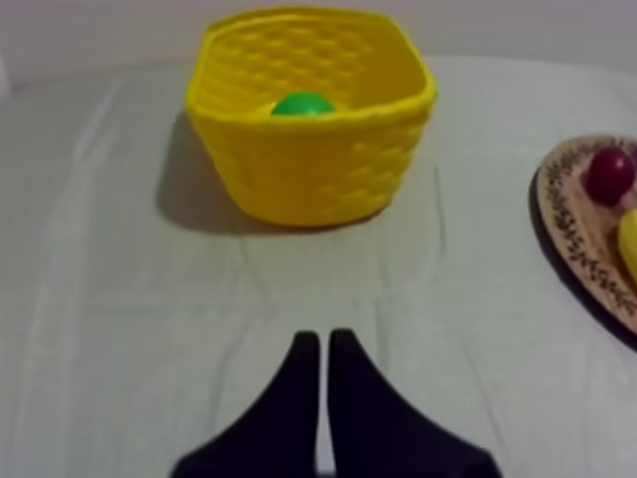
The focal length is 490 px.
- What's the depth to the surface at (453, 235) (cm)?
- 41 cm
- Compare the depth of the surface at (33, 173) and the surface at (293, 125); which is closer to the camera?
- the surface at (293, 125)
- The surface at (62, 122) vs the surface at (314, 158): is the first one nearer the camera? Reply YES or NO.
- NO
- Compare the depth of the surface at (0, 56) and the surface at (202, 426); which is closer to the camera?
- the surface at (202, 426)
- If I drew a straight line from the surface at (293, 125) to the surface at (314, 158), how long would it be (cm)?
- 3 cm
